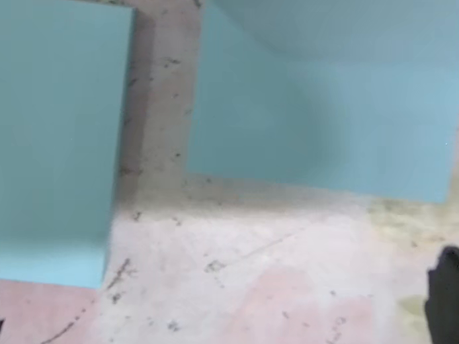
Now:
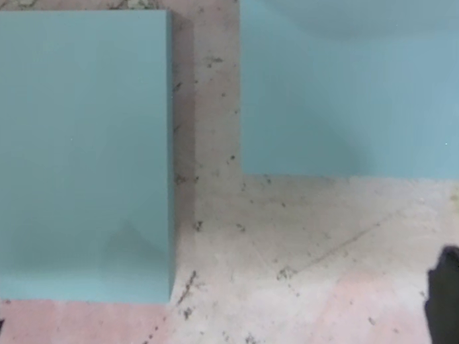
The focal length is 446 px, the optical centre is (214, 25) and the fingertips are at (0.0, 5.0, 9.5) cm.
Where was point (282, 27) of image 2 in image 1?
[241, 40]
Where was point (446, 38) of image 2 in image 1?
[383, 70]
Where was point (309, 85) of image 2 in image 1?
[258, 96]
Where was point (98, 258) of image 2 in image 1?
[35, 241]
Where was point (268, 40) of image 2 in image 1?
[227, 51]
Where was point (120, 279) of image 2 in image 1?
[54, 262]
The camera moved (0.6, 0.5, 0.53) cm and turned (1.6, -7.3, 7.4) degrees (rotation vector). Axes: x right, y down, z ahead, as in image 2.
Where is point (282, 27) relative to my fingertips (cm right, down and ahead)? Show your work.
Match in image 1: (241, 40)
Lens distortion: small
With the camera's turn undone = (241, 40) rotated by (-1.6, 7.3, -7.4) degrees = (301, 45)
Parallax in x = 301 - 282 = 19 px
Pixels from centre = 301 - 214 = 87 px
Depth = (focal length × move right - pixels from centre × move ahead) / parallax = (446 × 0.6 - 87 × 0.53) / 19 = (267.6 - 46.11) / 19 = 221.49 / 19 = 11.7 cm
Right of the camera = (x - centre x) × depth / focal length = (282 - 214) × 11.7 / 446 = 1.8 cm
Down from the camera = (y - centre y) × depth / focal length = (27 - 25) × 11.7 / 446 = 0.1 cm
Offset = (right, down, depth) - fingertips = (1.8, 0.1, 11.7) - (0.0, 5.0, 9.5) = (1.8, -4.9, 2.2) cm
Between the fingers? no
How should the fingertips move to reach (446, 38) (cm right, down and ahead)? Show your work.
Match in image 1: (383, 70)
Lens distortion: small, but non-square pixels can throw off triangulation
Estimated depth ≈ 11.5 cm
Right of the camera = (x - centre x) × depth / focal length = (446 - 214) × 11.5 / 446 = 6.0 cm
Down from the camera = (y - centre y) × depth / focal length = (38 - 25) × 11.5 / 446 = 0.3 cm
Offset = (right, down, depth) - fingertips = (6.0, 0.3, 11.5) - (0.0, 5.0, 9.5) = (6.0, -4.7, 2.0) cm
Between the fingers? no
